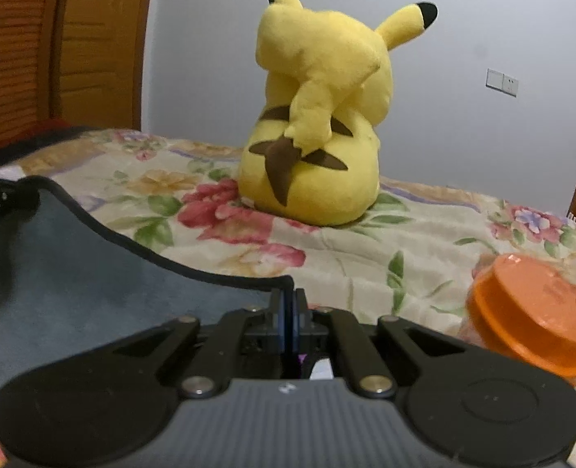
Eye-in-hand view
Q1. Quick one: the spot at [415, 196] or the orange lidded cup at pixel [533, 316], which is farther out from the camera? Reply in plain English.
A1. Of the orange lidded cup at pixel [533, 316] and the spot at [415, 196], the more distant from the viewpoint is the spot at [415, 196].

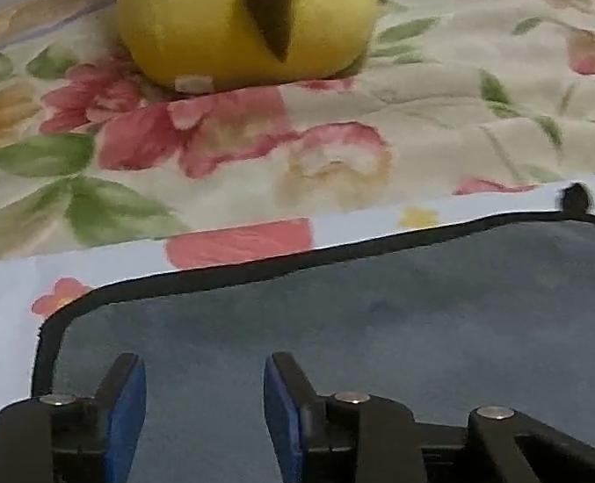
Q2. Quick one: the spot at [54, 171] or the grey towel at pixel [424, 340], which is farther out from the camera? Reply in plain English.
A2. Of the grey towel at pixel [424, 340] and the spot at [54, 171], the more distant from the viewpoint is the spot at [54, 171].

